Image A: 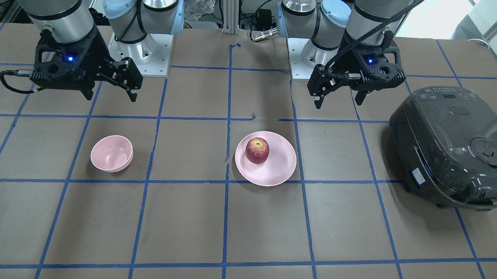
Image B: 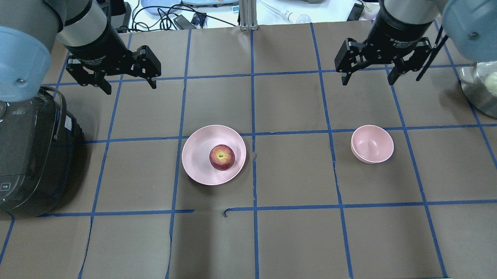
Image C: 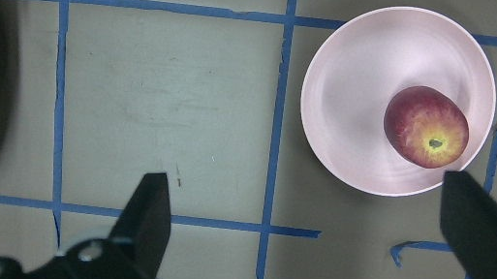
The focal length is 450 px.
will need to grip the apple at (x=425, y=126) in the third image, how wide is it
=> 8.2 cm.
